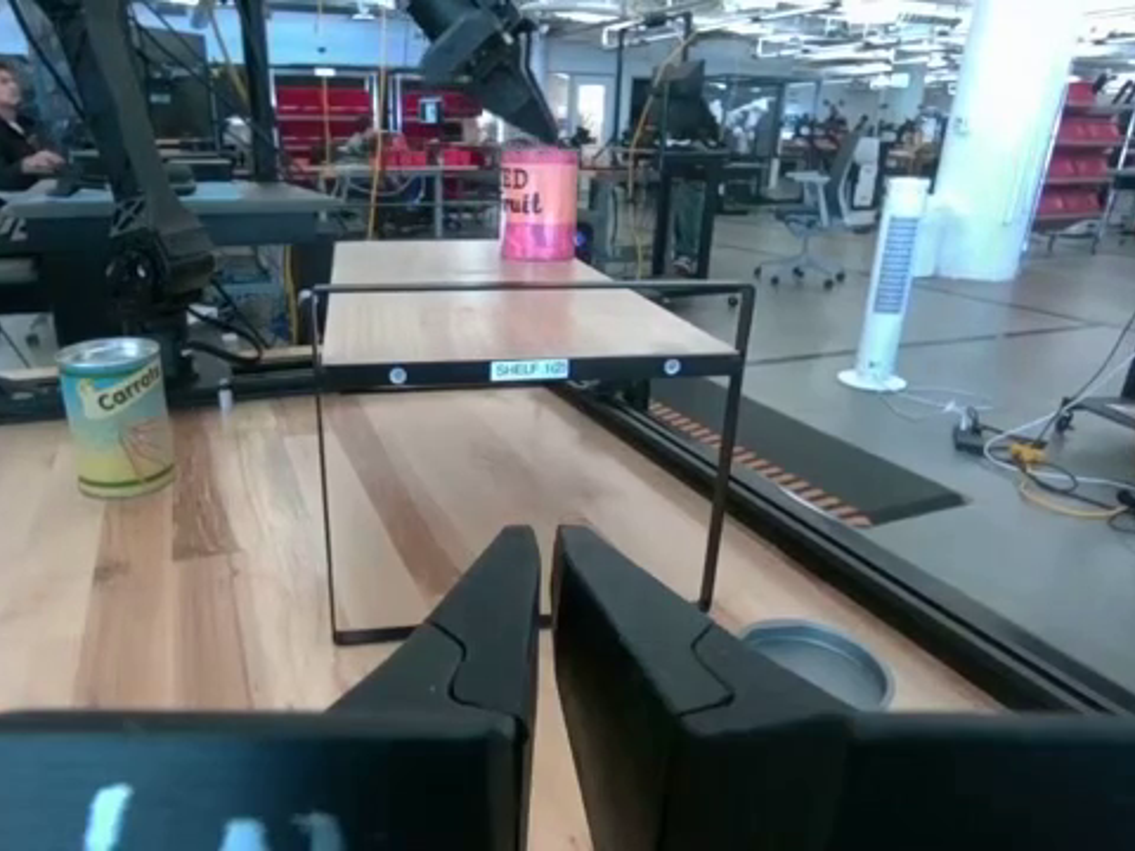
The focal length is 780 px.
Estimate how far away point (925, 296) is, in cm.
449.9
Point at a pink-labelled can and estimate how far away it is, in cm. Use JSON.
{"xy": [535, 204], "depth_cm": 55.8}
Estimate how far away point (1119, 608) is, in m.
1.745
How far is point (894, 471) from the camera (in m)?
2.422
